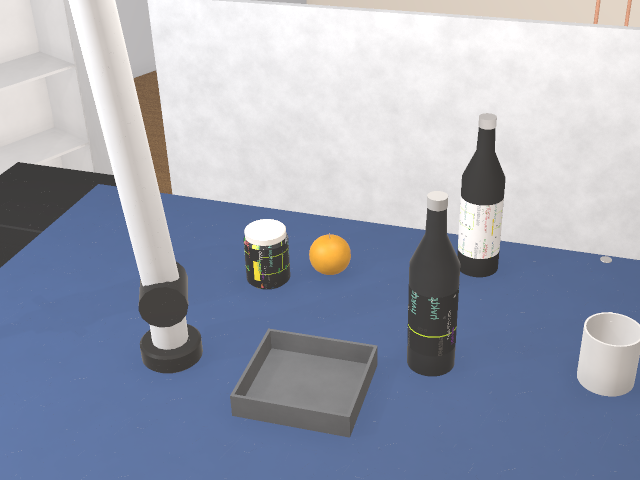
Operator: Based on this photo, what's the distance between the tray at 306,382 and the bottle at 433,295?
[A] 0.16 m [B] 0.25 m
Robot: B
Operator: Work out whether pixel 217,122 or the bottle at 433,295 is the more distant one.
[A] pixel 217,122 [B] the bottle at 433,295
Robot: A
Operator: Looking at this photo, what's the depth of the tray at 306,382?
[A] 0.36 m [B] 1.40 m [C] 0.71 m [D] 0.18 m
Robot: B
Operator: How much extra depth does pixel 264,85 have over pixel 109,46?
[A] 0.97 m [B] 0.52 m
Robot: A
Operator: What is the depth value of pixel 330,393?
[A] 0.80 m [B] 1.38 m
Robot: B
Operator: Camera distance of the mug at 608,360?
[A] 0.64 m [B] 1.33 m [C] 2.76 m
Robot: B
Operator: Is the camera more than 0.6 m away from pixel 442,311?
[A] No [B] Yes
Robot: B
